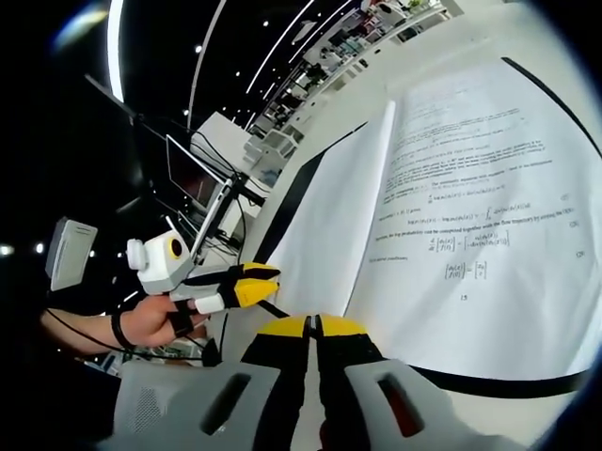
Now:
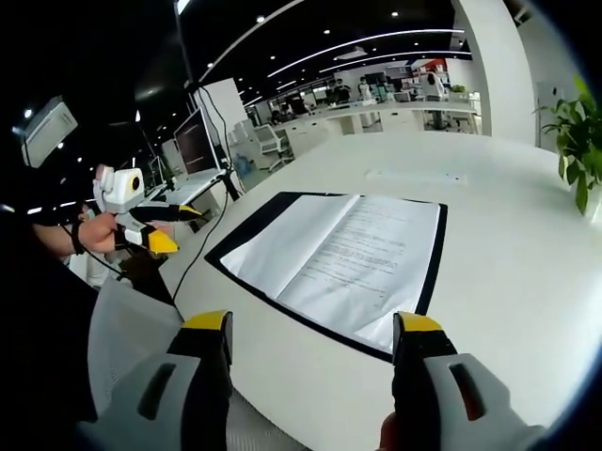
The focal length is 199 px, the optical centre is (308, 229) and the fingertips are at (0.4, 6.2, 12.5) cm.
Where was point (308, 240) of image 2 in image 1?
[359, 189]
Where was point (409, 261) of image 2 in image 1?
[550, 125]
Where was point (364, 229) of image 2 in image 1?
[437, 122]
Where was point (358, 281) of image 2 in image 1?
[507, 212]
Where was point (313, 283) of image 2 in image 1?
[409, 268]
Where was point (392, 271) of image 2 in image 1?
[545, 156]
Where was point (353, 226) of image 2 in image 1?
[416, 129]
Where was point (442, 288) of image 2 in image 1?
out of view
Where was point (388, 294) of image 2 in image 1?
[583, 211]
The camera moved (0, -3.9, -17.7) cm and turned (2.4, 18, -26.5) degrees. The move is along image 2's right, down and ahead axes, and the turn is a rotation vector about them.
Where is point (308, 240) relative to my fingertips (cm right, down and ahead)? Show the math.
In image 1: (359, 189)
Lens distortion: small
Corrected for the turn = (359, 189) rotated by (-2.4, -18, 26.5) degrees = (307, 211)
Parallax in y = 211 - 240 = -29 px
Pixels from centre = 211 - 229 = -18 px
Depth = (focal length * move down - pixels from centre * move ahead) / parallax = (199 * (-3.9) - (-18) * (-17.7)) / (-29) = (-776.1 - 318.6) / (-29) = -1094.7 / (-29) = 37.7 cm
Right of the camera ≈ 0.0 cm
Down from the camera ≈ 1.9 cm
From the fingertips = (right, down, depth) - fingertips = (0.0, 1.9, 37.7) - (0.4, 6.2, 12.5) = (-0.4, -4.3, 25.2) cm
Between the fingers? no
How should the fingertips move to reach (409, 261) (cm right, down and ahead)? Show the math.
In image 1: (550, 125)
Lens distortion: too large to triangulate
Estimated depth ≈ 26.0 cm
Right of the camera ≈ 14.6 cm
Down from the camera ≈ 4.6 cm
From the fingertips = (right, down, depth) - fingertips = (14.6, 4.6, 26.0) - (0.4, 6.2, 12.5) = (14.2, -1.6, 13.5) cm
Between the fingers? no
